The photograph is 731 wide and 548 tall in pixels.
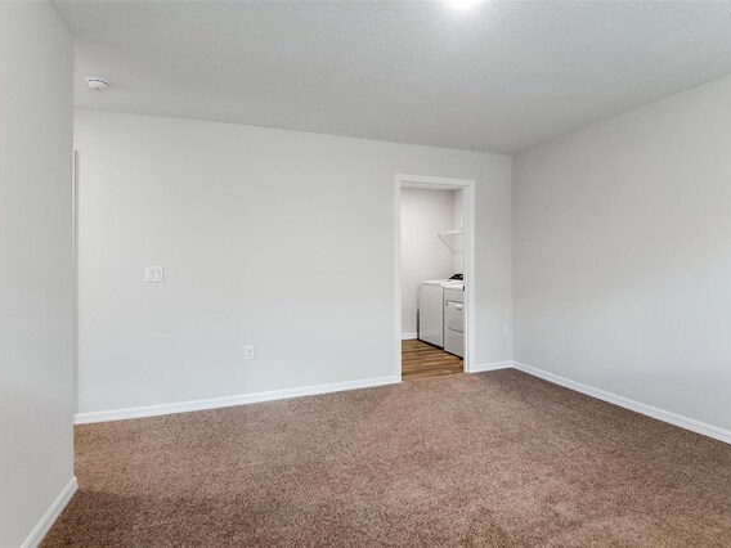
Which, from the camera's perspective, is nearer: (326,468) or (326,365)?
(326,468)

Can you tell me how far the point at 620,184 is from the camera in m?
3.19

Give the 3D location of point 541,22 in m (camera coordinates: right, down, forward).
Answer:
(0.88, -1.26, 1.93)

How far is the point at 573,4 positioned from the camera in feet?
5.89

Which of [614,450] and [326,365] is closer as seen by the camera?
[614,450]

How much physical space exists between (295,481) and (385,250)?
229 cm

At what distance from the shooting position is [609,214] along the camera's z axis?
10.8ft

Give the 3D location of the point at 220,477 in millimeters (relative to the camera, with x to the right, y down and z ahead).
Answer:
(-814, 1151, 2241)

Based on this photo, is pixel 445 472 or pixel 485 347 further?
pixel 485 347

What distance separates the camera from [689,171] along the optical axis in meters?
2.70

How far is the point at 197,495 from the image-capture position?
2.07 metres

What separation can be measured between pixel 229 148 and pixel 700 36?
326cm

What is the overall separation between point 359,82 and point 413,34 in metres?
0.64

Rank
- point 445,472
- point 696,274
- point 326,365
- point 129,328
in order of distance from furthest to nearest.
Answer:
point 326,365 → point 129,328 → point 696,274 → point 445,472

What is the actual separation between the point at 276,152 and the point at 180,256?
122 cm

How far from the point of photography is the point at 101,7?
1.88 meters

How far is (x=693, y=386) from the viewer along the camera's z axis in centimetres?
270

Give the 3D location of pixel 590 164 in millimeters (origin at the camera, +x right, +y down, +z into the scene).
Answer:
(2017, -987, 3462)

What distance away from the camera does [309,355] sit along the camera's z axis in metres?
3.65

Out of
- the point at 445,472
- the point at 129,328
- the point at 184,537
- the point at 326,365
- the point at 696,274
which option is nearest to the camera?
the point at 184,537

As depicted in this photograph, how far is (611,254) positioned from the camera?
3276 mm

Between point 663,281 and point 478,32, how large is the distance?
2268 mm

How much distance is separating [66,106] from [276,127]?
1.71 m
